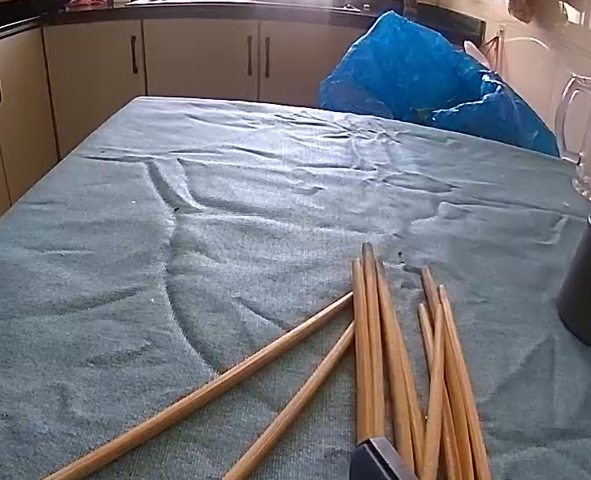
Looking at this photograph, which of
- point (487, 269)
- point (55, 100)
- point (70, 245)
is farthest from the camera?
point (55, 100)

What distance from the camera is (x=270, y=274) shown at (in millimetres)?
322

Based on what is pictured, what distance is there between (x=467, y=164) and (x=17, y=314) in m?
0.50

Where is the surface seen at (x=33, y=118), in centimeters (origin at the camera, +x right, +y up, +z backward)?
(-83.5, 42.6, -145.7)

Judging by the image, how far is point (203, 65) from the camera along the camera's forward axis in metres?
1.51

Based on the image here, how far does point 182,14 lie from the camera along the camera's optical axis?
1.43m

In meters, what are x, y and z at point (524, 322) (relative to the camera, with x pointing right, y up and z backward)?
(0.162, -0.050, -0.318)

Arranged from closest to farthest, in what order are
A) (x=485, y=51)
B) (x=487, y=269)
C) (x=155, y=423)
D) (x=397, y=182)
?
1. (x=155, y=423)
2. (x=487, y=269)
3. (x=397, y=182)
4. (x=485, y=51)

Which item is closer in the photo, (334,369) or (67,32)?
(334,369)

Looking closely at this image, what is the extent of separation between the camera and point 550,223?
1.520ft

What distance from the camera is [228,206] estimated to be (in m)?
0.39

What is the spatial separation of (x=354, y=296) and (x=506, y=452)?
12.7 centimetres

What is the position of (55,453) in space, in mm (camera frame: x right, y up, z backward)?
(-99, -91, -179)

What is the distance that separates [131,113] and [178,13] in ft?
3.36

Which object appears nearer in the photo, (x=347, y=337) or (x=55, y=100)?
(x=347, y=337)

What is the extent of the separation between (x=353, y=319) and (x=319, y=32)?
1.36m

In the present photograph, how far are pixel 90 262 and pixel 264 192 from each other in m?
0.17

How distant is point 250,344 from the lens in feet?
0.85

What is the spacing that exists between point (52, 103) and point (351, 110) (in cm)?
120.5

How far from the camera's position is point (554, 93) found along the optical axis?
1.01 m

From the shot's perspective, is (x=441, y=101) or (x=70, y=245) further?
(x=441, y=101)

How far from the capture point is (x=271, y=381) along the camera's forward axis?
241 millimetres

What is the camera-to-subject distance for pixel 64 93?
155.3 cm
